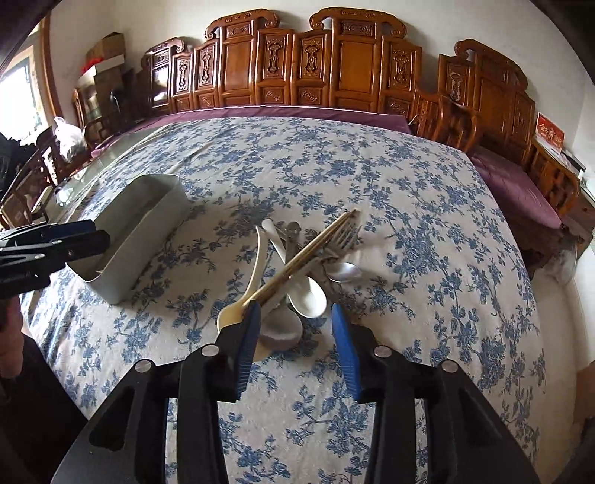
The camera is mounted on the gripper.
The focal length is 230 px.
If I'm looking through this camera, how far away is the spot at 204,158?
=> 45.1 cm
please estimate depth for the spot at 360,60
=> 86.4 cm
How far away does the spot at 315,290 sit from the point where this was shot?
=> 22.7 cm
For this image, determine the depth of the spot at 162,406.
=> 5.4 cm
